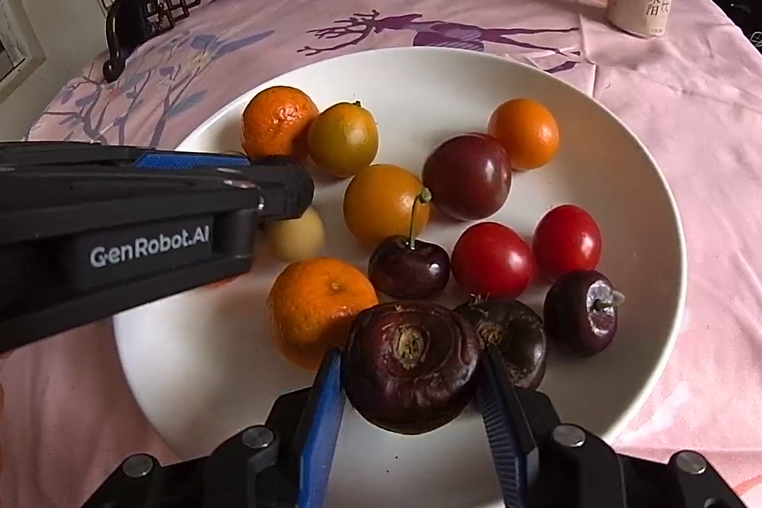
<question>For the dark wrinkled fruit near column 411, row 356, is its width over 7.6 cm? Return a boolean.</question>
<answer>false</answer>
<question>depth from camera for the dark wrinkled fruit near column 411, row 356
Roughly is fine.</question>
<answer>11 cm</answer>
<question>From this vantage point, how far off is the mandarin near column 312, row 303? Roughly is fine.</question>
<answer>13 cm</answer>
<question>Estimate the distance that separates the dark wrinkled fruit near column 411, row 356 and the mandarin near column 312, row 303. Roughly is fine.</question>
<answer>4 cm</answer>
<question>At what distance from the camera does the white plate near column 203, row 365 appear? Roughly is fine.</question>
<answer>15 cm</answer>
